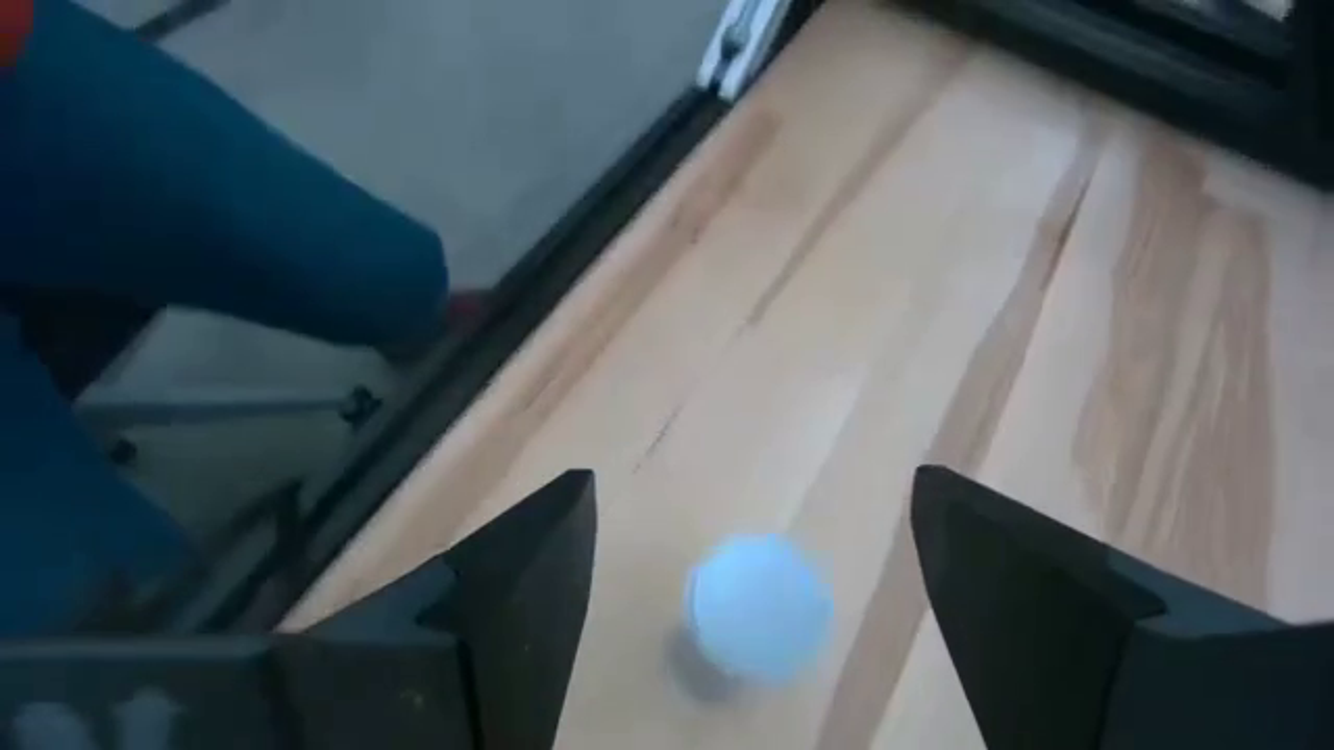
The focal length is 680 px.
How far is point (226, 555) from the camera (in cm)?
17.0
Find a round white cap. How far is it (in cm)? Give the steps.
Pixel: (759, 611)
Edges: (713, 553), (801, 670)
Apparent size = √((801 − 713)² + (670 − 553)²) = 146 px
Real size ≈ 2.5 cm
Distance from the camera = focal length × real size / apparent size = 680 × 2.5 / 146 = 11.6 cm
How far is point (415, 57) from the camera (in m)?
1.351
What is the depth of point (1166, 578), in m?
0.066
